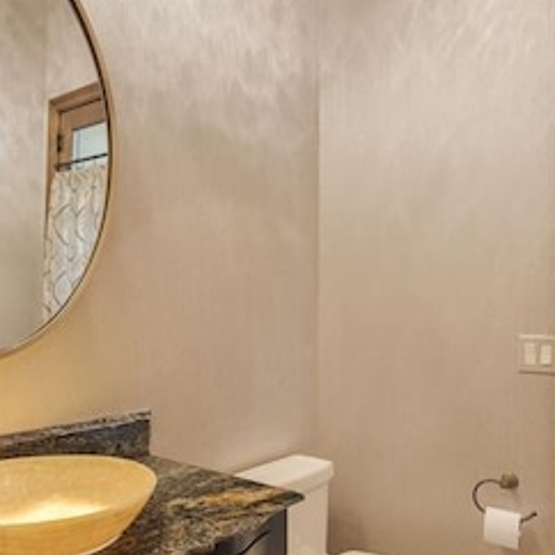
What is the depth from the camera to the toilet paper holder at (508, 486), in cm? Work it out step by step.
Edges: (470, 497), (538, 513)
Actual span across the line of sight ≈ 21.5 cm
Span in pixels = √((538 − 470)² + (513 − 497)²) = 70 px
Focal length ≈ 630 px
Depth = focal length × actual span ÷ span in pixels = 630 × 21.5 ÷ 70 = 193.5 cm
